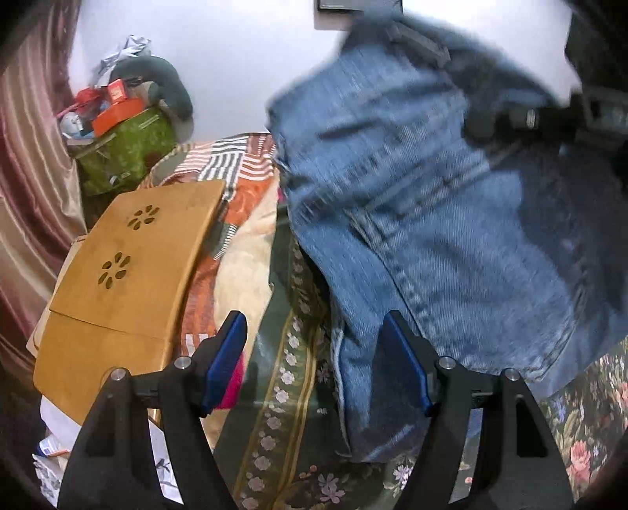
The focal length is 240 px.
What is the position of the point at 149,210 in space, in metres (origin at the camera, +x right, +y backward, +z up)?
(-0.347, -0.414, 0.088)

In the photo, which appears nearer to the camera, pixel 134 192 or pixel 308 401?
pixel 308 401

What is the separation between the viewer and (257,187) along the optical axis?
58.8cm

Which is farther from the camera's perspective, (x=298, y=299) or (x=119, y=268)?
(x=119, y=268)

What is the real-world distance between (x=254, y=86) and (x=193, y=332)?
4.024 feet

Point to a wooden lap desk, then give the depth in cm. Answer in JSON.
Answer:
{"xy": [130, 267], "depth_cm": 31.4}

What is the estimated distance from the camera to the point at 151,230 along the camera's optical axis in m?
0.371

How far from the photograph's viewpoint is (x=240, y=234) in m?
0.389

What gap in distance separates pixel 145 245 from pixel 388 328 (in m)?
0.412

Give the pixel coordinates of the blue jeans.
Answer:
(432, 220)

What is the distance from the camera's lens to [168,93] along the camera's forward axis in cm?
85.8

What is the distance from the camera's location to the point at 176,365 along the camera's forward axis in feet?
0.226

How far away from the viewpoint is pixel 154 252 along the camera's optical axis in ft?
1.106

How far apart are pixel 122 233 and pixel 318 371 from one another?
0.448 m

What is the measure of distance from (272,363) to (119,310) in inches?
10.23

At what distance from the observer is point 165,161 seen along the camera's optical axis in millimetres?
635

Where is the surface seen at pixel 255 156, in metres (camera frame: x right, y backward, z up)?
(-0.172, -0.650, 0.281)

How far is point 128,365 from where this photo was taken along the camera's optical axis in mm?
211

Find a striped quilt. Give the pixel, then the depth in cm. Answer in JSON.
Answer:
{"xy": [236, 165], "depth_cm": 61.9}

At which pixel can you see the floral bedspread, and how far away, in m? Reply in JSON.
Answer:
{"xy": [283, 392], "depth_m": 0.178}

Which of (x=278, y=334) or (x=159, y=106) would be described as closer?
(x=278, y=334)
